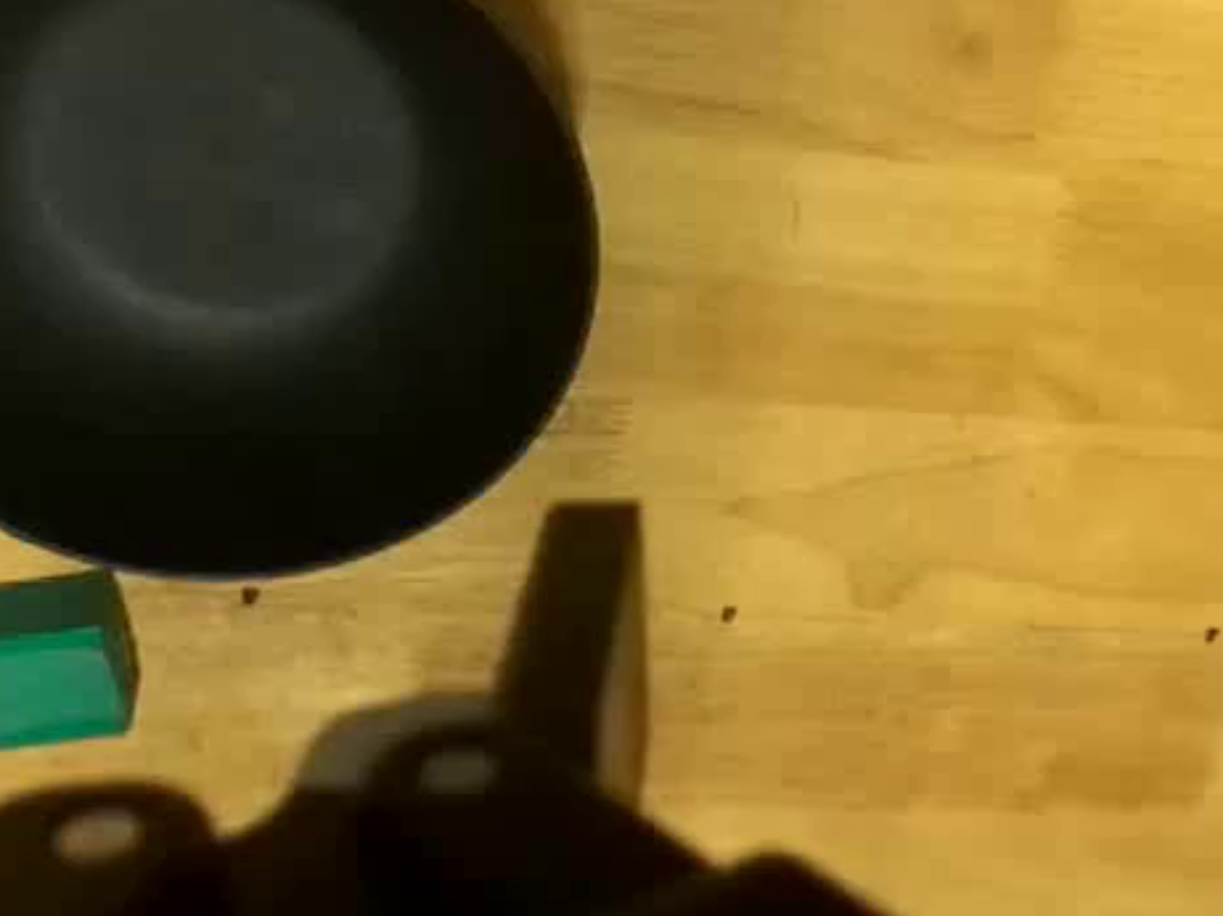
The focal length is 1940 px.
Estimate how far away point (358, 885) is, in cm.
11.1
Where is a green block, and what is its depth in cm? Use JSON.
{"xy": [41, 663], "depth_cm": 52.5}
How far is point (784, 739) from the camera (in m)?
0.614
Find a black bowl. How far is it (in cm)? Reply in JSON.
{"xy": [189, 226], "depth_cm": 48.6}
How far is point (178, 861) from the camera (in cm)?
10.5
